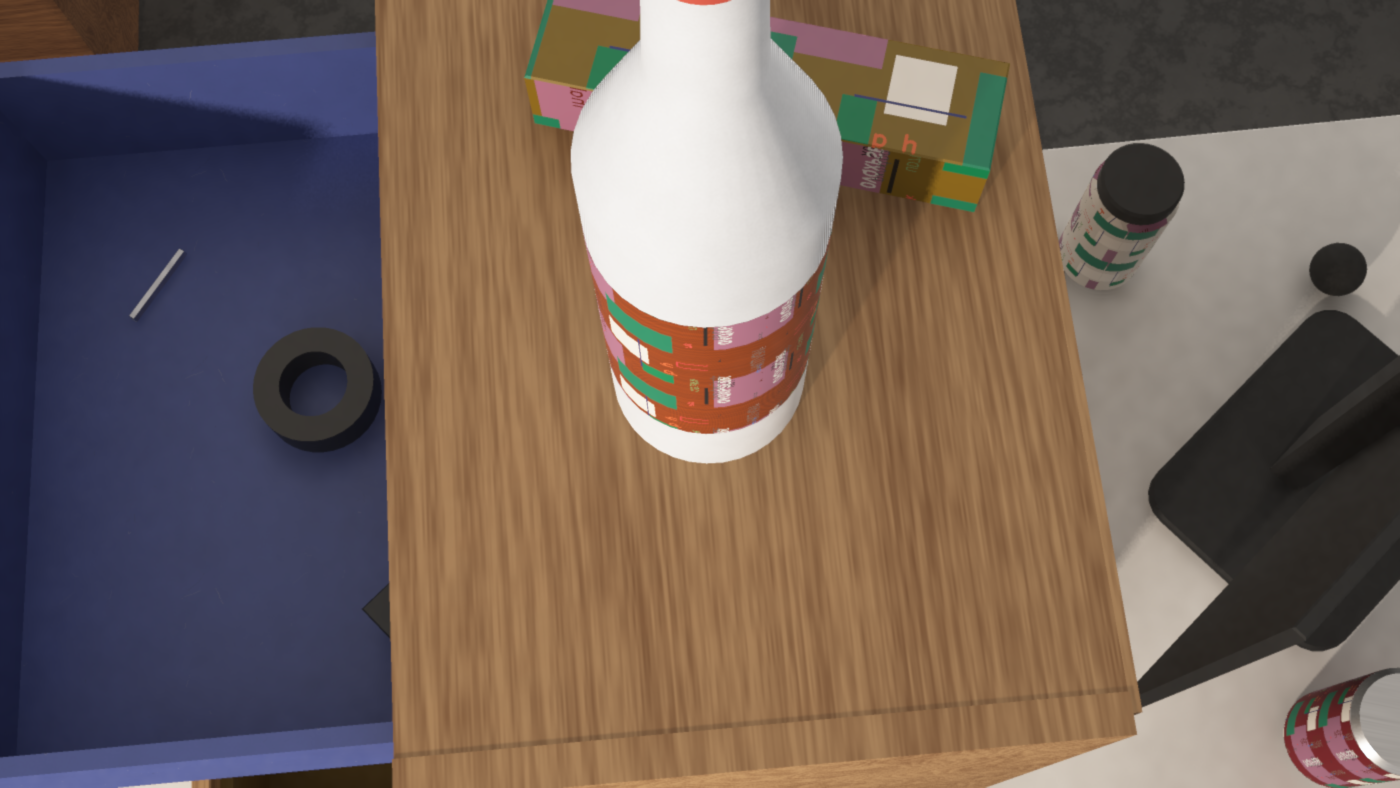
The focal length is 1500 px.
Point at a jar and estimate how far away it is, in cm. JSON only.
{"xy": [1121, 215], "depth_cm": 101.7}
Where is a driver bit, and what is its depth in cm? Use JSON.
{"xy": [158, 285], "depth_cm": 72.9}
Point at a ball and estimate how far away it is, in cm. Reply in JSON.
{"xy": [1338, 269], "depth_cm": 109.7}
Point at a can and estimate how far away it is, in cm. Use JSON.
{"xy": [1348, 732], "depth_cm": 92.1}
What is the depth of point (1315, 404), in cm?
109.3
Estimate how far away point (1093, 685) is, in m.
0.555
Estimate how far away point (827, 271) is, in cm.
60.7
